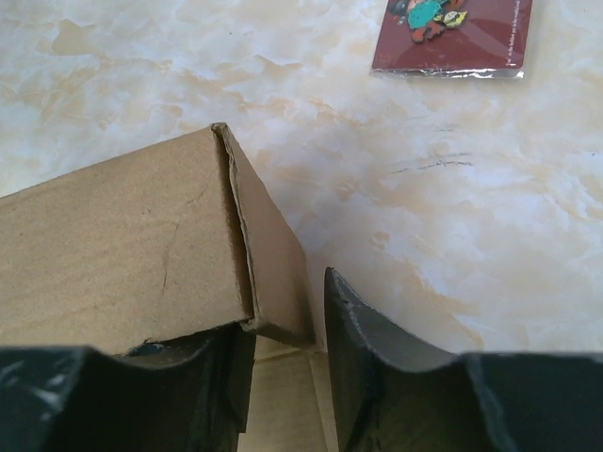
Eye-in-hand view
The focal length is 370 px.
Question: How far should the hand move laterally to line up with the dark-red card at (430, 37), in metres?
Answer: 0.068 metres right

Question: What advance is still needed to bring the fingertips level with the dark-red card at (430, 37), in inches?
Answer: 4.4 inches

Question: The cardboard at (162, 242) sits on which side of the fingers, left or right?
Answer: left

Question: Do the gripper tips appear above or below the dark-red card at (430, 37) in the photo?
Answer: below

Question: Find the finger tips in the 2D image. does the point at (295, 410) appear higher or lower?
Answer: lower

